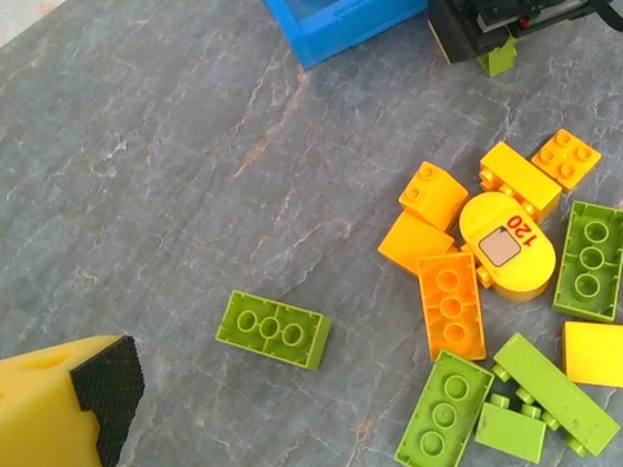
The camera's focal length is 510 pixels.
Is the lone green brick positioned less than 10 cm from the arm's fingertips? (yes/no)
No

